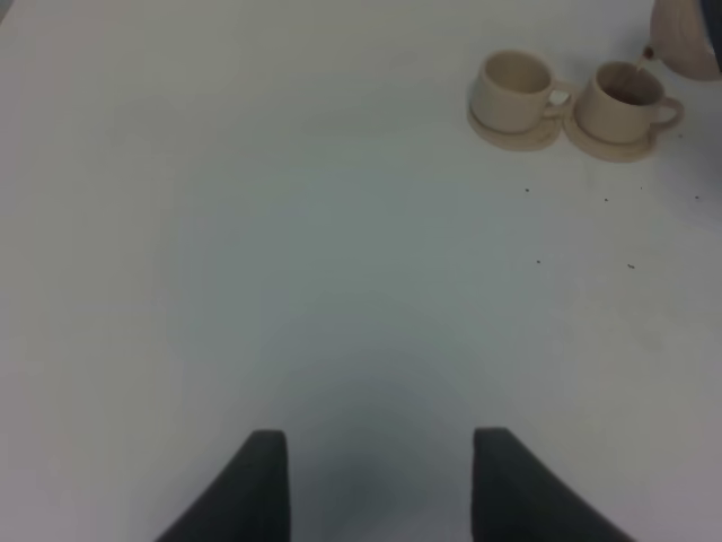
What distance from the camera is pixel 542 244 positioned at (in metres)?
0.322

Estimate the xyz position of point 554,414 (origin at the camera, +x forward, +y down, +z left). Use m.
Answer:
(0.270, 0.058, -0.076)

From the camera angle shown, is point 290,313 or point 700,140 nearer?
point 290,313

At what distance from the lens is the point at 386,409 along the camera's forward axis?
0.267 m

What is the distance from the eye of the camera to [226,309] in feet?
0.946

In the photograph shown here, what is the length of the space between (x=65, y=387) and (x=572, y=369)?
0.200 meters

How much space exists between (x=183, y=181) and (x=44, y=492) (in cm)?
15.1

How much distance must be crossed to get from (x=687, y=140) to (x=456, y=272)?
164 millimetres

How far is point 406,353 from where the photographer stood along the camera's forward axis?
0.923 feet

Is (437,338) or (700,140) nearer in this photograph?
(437,338)

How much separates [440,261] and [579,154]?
111 millimetres

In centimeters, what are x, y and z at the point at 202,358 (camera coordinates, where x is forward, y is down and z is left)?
(27.4, 3.6, 6.3)

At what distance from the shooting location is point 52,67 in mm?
375

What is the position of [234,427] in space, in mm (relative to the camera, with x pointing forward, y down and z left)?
(258, 60, 47)

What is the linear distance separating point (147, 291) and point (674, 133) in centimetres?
28.7

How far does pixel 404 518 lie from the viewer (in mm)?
243

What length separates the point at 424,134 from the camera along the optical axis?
0.362 meters

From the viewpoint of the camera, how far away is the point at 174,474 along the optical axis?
247 millimetres

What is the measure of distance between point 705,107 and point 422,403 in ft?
0.837

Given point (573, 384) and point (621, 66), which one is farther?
point (621, 66)

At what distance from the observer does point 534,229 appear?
327 millimetres
